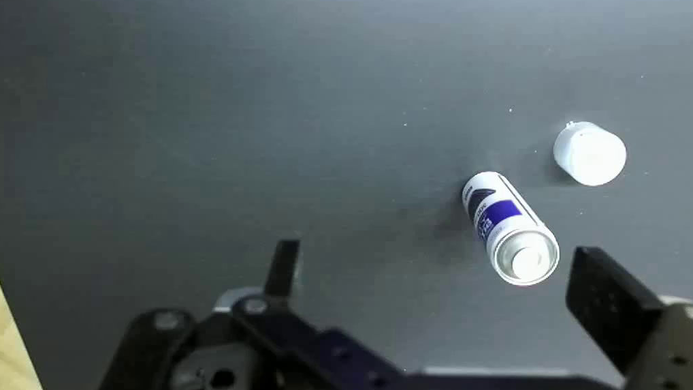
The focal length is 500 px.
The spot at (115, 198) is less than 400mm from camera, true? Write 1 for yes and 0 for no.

0

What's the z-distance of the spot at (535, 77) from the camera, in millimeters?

569mm.

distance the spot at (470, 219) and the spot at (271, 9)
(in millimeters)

345mm.

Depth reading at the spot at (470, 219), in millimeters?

631mm.

